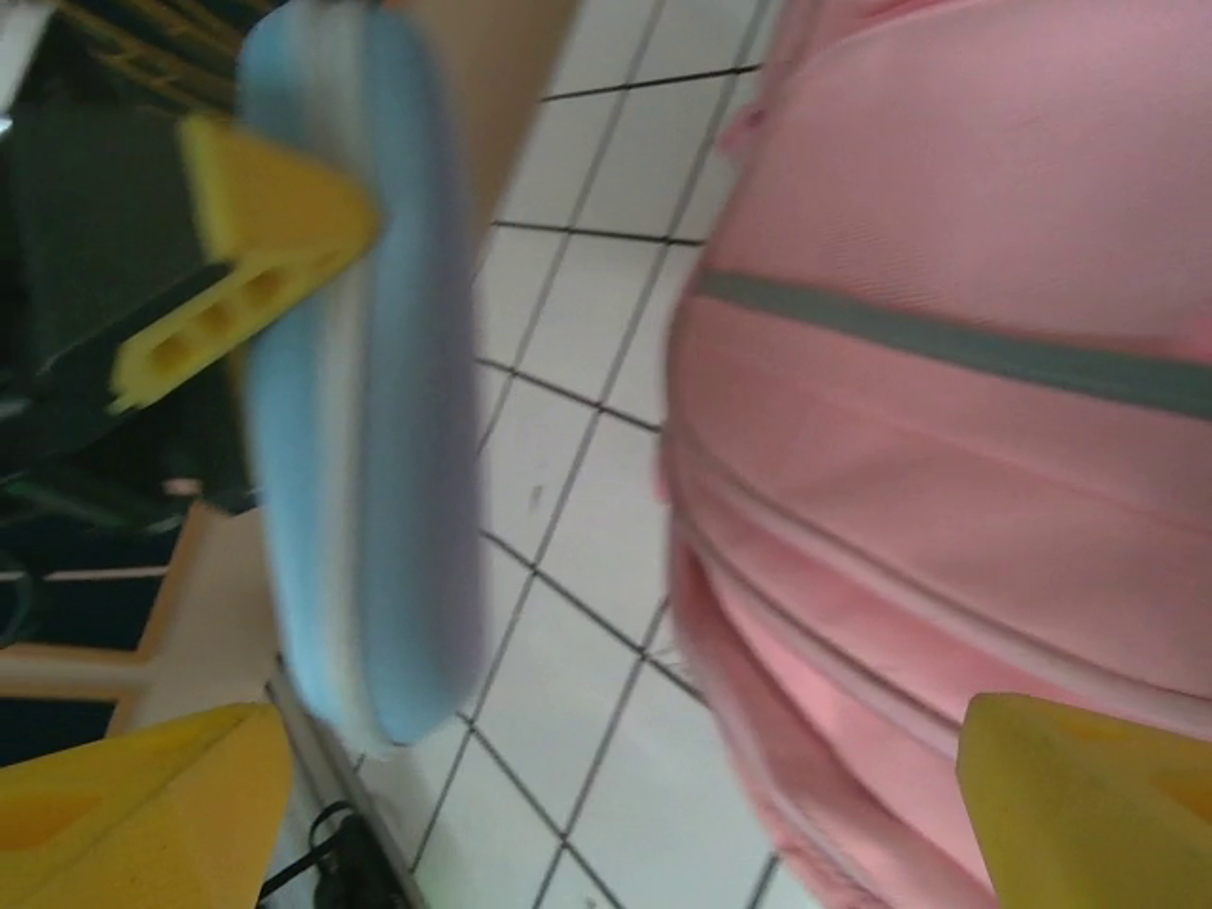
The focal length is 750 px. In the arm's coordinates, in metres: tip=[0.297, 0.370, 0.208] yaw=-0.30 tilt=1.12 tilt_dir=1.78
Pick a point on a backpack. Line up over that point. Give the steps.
Backpack: pixel (936, 445)
Going straight down, the gripper lands at: (1097, 774)
Gap right in the picture: about 0.013 m (as if seen from straight overhead; perspective puts the point's pixel left of the landing spot)
Gap up in the picture: about 0.065 m
Picture right, in the arm's axes = (cos(yaw), sin(yaw)) = (cos(-0.30), sin(-0.30)) = (0.955, -0.296)
Picture up, in the arm's axes = (-sin(yaw), cos(yaw)) = (0.296, 0.955)
Move = gap right * picture right + gap up * picture up = 0.013 * (0.955, -0.296) + 0.065 * (0.296, 0.955) = (0.032, 0.058) m
New position = tip + move = (0.297, 0.370) + (0.032, 0.058) = (0.329, 0.428) m
Distance to move = sqrt(0.032^2 + 0.058^2) = 0.066 m
Already lined up (within 0.02 m)? 0.066 >= 0.02, so no
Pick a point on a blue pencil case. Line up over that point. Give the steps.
Blue pencil case: pixel (360, 383)
Going straight down, the gripper lands at: (1097, 774)
Gap right in the picture: about -0.059 m
Gap up in the picture: about 0.072 m
Picture right, in the arm's axes = (cos(yaw), sin(yaw)) = (cos(-0.30), sin(-0.30)) = (0.955, -0.296)
Picture up, in the arm's axes = (-sin(yaw), cos(yaw)) = (0.296, 0.955)
Move = gap right * picture right + gap up * picture up = -0.059 * (0.955, -0.296) + 0.072 * (0.296, 0.955) = (-0.035, 0.086) m
New position = tip + move = (0.297, 0.370) + (-0.035, 0.086) = (0.262, 0.456) m
Distance to move = sqrt((-0.035)^2 + 0.086^2) = 0.093 m
Already lined up (within 0.02 m)? 0.093 >= 0.02, so no
